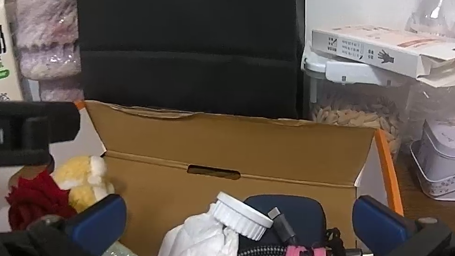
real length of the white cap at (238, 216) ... 3.7 cm
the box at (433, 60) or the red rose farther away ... the box
